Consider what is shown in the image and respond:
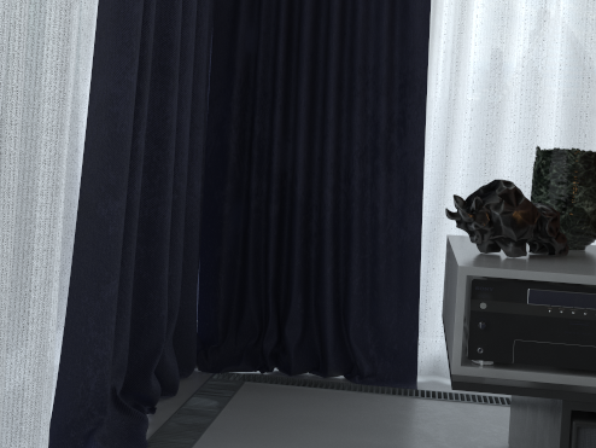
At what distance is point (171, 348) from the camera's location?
9.61 ft

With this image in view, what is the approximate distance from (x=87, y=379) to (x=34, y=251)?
48 cm

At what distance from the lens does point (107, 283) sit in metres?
2.31

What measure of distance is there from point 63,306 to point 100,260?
14cm

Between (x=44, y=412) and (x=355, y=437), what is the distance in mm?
853

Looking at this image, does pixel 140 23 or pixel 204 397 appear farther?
pixel 204 397

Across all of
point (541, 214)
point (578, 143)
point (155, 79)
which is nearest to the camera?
point (541, 214)

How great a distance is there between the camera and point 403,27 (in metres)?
3.24

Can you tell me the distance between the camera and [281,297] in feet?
11.1

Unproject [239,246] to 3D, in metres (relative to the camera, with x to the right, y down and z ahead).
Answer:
(-0.18, 0.07, 3.38)

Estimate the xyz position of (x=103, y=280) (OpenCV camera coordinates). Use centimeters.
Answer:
(-42, 12, 229)

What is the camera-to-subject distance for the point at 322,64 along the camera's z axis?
130 inches

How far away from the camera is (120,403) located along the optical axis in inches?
101

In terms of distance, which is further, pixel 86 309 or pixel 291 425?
pixel 291 425

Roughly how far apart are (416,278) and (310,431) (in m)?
0.78

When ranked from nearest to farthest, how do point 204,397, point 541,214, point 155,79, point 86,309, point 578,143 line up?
point 541,214
point 86,309
point 155,79
point 204,397
point 578,143

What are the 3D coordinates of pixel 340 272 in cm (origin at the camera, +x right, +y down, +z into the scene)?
(13, 15, 334)

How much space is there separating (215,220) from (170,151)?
2.30 ft

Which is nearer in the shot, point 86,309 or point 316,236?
point 86,309

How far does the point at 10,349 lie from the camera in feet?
6.23

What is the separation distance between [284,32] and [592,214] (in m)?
1.25

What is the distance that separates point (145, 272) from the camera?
2.66m

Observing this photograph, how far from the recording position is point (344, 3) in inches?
129
